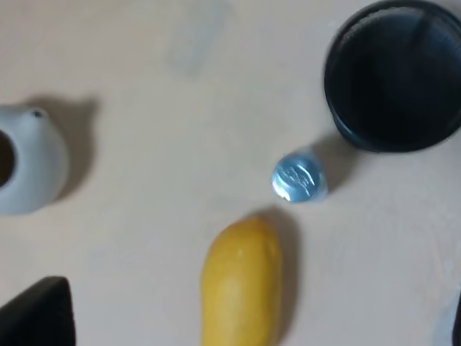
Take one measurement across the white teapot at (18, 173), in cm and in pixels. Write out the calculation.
Physical size ≈ 8.3 cm
Endpoints: (18, 106), (18, 213)
Apparent size = 213 − 106 = 107 px
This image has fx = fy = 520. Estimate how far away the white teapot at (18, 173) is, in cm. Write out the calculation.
Depth = focal length × physical size ÷ apparent size = 520 × 8.3 ÷ 107 = 40.3 cm
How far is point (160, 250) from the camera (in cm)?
43.8
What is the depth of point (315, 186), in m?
0.357
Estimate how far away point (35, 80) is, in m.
0.453
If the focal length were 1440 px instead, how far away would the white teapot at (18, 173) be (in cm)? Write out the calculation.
Depth = focal length × physical size ÷ apparent size = 1440 × 8.3 ÷ 107 = 111.7 cm
